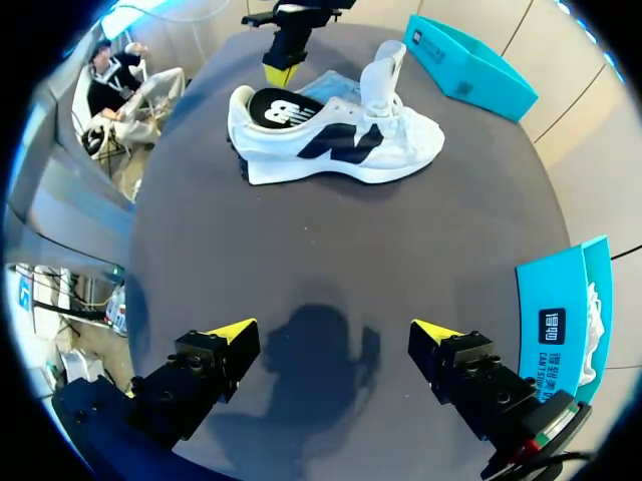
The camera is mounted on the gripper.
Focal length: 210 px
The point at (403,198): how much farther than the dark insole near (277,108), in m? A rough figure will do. 0.08 meters
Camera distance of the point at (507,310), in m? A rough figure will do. 0.24 meters
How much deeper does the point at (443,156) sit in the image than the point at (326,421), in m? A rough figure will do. 0.11 meters
